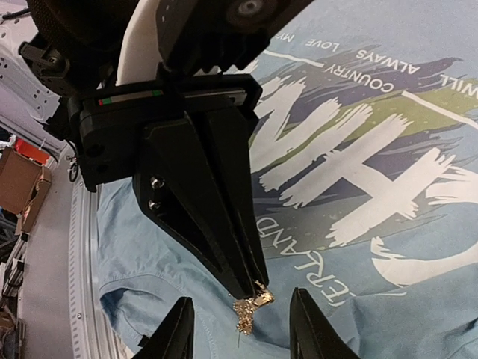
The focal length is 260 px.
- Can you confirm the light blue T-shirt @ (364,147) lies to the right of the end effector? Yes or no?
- Yes.
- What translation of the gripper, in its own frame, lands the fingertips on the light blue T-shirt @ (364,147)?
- Right: 0.100 meters, up: 0.030 meters, forward: 0.109 meters.
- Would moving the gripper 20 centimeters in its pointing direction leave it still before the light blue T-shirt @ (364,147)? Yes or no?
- No.
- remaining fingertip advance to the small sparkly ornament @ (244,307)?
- About 0.011 meters.
